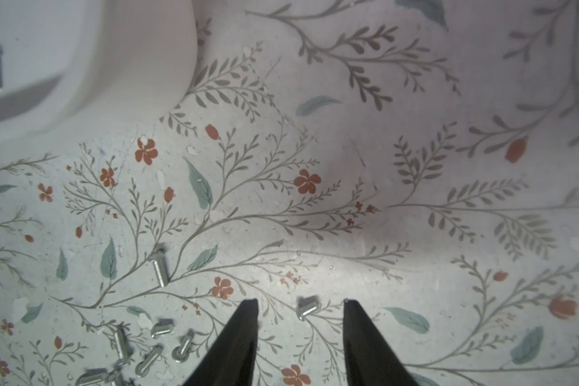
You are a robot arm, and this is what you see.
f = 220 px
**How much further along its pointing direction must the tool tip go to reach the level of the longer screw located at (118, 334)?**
About 4.0 centimetres.

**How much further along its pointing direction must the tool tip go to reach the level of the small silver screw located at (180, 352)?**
About 2.8 centimetres.

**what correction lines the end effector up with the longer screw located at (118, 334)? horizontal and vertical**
Left 13.6 centimetres / down 8.0 centimetres.

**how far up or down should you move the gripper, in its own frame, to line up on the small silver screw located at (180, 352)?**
Down 7.8 centimetres.

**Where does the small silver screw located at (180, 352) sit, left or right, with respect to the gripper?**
Left.

